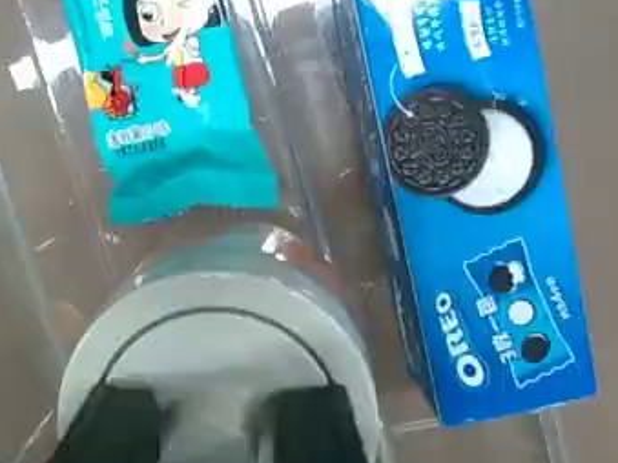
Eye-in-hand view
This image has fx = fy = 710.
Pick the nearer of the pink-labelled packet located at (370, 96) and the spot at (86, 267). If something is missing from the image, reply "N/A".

N/A

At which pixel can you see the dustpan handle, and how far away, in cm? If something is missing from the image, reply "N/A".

N/A

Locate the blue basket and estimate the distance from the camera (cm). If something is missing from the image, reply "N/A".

N/A

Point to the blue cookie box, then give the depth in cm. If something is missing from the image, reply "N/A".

(469, 170), 25.6 cm

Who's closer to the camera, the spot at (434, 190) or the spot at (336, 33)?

spot at (434, 190)

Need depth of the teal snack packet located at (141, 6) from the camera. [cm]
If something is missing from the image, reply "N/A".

19.7

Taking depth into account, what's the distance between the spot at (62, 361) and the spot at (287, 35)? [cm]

19.3

